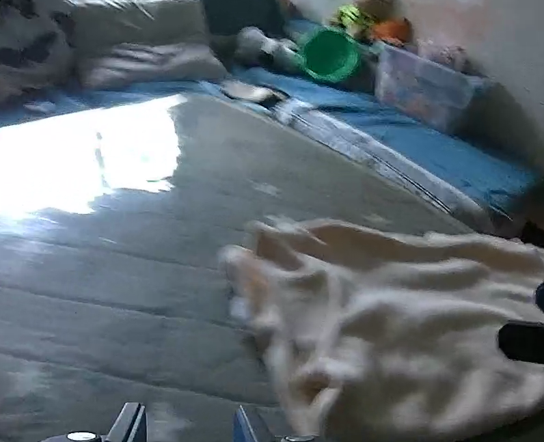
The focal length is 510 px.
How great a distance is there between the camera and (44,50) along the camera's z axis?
157.5cm

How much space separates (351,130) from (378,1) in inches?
35.84

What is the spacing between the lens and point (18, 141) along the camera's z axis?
0.450 m

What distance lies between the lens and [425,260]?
34.2cm

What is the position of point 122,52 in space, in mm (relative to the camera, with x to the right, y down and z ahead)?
(-521, -628, 1740)

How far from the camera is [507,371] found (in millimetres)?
260

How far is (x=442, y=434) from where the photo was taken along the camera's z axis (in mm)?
222

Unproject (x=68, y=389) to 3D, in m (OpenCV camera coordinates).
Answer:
(-0.097, 0.080, 0.220)

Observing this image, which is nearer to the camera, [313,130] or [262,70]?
[313,130]

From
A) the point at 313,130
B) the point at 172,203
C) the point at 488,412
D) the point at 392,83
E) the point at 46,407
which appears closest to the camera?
the point at 46,407

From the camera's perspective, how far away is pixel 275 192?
43.8 centimetres

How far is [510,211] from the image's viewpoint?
1486 millimetres

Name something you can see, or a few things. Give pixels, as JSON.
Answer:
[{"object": "cream garment", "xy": [386, 332]}]

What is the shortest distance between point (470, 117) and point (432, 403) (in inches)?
70.55

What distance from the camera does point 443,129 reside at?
184.0 cm

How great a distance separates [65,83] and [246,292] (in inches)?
64.29

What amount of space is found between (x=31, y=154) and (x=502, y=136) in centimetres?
190.6

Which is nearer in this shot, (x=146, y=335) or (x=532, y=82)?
(x=146, y=335)
